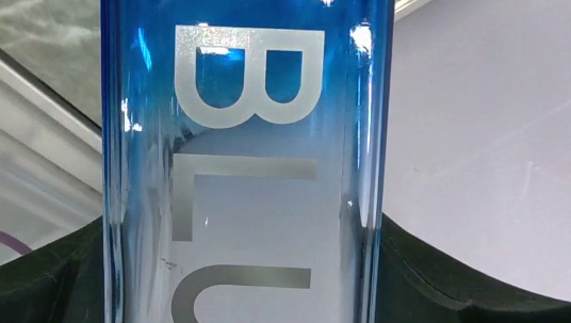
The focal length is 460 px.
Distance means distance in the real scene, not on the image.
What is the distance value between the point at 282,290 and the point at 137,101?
1.91 inches

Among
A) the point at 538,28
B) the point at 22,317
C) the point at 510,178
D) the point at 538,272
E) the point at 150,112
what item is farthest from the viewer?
the point at 538,28

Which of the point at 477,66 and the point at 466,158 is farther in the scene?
the point at 477,66

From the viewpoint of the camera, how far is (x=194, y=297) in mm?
96

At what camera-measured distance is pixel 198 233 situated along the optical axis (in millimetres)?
94

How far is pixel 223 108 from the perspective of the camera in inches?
3.53

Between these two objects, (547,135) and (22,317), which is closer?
(22,317)

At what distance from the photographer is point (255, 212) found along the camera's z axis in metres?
0.09

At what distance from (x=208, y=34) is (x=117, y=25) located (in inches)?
0.69

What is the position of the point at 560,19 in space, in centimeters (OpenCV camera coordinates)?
(19.7, -10.2, 33.4)

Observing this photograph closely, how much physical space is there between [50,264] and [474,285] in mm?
75

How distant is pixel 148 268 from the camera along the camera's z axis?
9.5 cm

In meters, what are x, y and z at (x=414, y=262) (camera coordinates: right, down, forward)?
(0.024, 0.019, 0.090)

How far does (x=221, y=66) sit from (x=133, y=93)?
0.02 m

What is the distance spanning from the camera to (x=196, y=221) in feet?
0.31

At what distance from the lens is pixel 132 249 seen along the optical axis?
9.4 cm

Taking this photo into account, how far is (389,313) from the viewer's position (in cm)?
9.4

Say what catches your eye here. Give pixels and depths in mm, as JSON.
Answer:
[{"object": "blue square bottle", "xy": [247, 159], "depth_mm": 92}]
